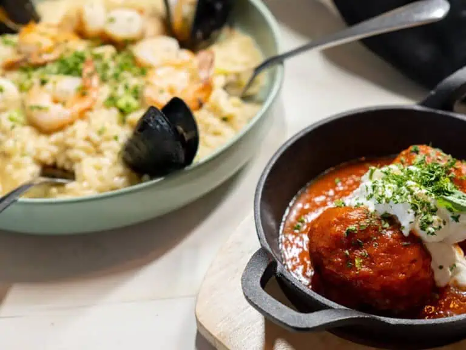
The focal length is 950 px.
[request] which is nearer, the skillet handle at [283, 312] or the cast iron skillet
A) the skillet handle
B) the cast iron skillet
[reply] A) the skillet handle
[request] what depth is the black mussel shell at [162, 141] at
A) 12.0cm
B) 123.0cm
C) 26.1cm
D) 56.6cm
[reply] D) 56.6cm
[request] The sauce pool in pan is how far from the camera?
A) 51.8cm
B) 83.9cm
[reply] A) 51.8cm
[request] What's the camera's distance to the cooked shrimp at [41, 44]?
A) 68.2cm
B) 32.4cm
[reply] A) 68.2cm
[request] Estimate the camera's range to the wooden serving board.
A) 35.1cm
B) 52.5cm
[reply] B) 52.5cm
